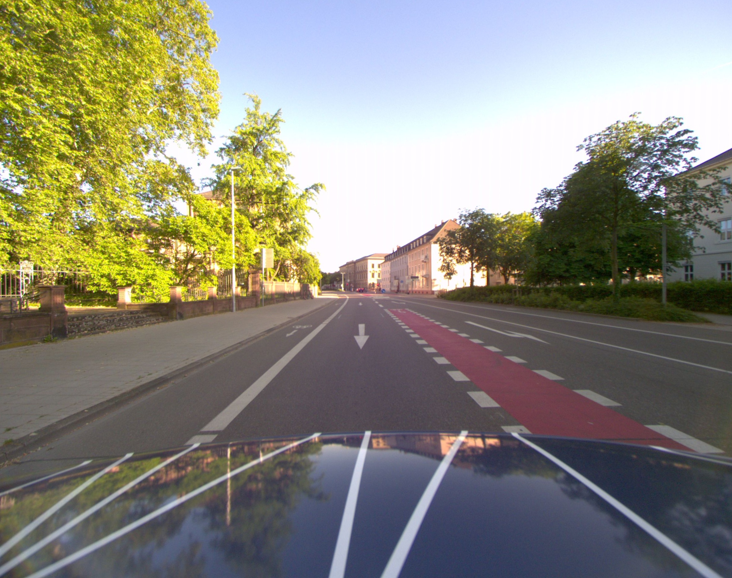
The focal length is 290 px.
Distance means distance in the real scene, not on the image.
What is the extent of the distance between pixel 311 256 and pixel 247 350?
29.1 meters

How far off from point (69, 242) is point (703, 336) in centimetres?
3940

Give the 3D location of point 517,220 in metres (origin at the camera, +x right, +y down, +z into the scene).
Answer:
(24.30, -11.01, 45.47)

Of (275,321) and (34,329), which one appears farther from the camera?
(275,321)

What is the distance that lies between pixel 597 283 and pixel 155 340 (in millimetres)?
31779

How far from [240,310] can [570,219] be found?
66.5 ft

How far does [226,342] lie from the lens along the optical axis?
852 centimetres

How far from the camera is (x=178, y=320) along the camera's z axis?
12487 millimetres

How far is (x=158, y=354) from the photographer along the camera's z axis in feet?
22.8

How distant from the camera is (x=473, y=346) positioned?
25.3 feet

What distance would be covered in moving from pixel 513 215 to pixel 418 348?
43.4m

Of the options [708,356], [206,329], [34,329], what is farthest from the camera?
[206,329]

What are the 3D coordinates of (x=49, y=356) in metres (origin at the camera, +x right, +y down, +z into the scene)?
(-7.19, 1.54, 6.56)

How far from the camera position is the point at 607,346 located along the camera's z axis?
7459mm

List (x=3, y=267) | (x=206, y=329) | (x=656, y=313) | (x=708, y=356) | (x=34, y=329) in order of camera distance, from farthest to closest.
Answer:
(x=3, y=267)
(x=656, y=313)
(x=206, y=329)
(x=34, y=329)
(x=708, y=356)

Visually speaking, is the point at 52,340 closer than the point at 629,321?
Yes

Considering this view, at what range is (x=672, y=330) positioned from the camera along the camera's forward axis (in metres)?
10.7

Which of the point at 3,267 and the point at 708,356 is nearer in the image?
the point at 708,356

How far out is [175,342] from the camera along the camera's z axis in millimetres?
8437

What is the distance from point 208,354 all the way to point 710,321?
19.3m

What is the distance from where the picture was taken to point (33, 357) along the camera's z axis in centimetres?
650

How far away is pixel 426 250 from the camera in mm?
63722

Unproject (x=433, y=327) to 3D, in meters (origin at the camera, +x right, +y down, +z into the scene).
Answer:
(2.71, 1.53, 11.34)
